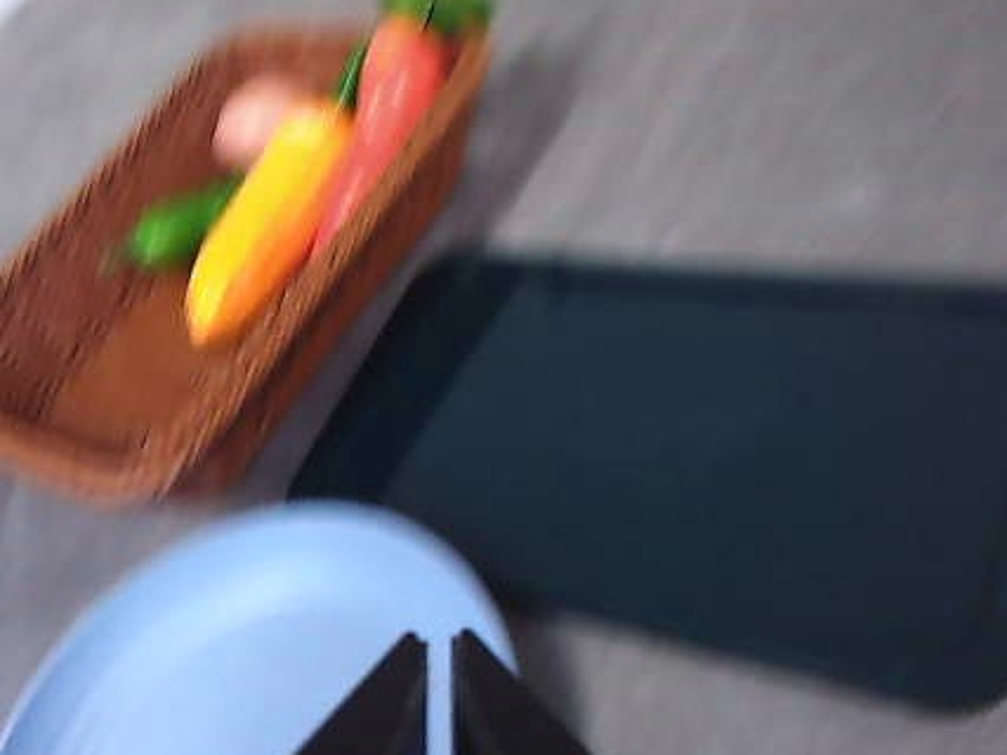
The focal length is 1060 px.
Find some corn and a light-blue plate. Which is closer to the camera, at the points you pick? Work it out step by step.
Corn: at (267, 220), depth ~ 48.1 cm
Light-blue plate: at (192, 730), depth ~ 38.6 cm
Depths: 38.6 < 48.1
Closer: light-blue plate
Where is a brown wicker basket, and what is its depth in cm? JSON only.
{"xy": [64, 376], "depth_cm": 53.1}
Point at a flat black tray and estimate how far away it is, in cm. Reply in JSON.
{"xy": [722, 458], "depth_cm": 37.2}
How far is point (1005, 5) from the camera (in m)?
0.470
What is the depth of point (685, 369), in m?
0.402
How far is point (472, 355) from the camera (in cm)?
45.1
